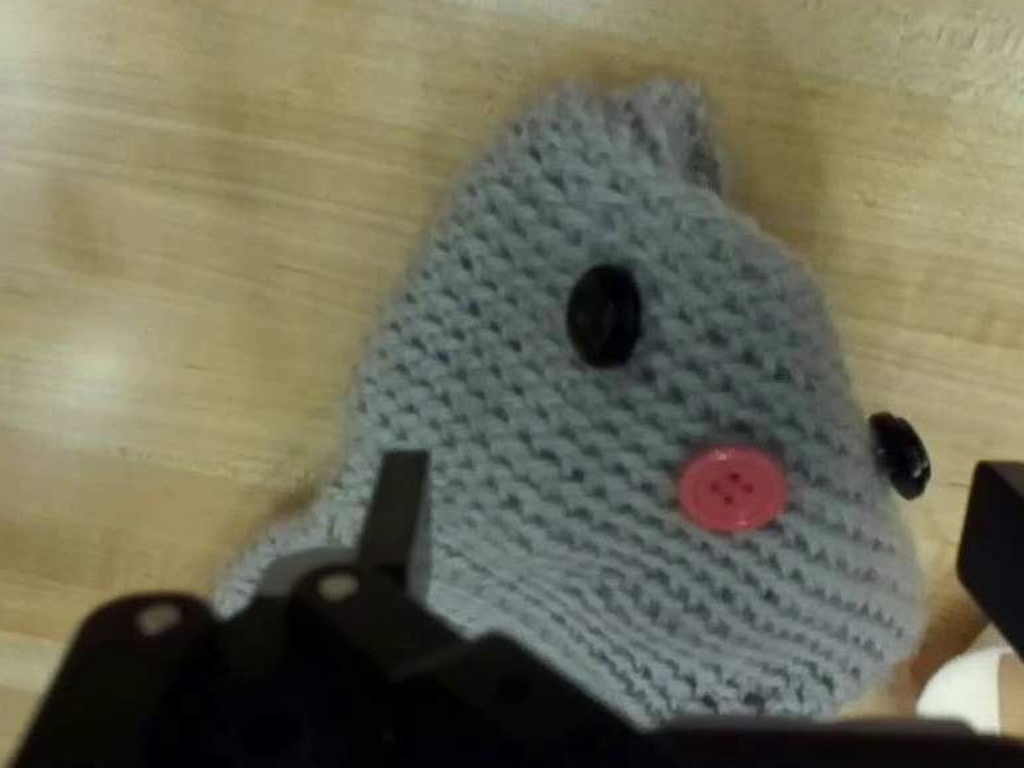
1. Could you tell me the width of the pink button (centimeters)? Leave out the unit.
1.9
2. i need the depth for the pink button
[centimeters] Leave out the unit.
17.5
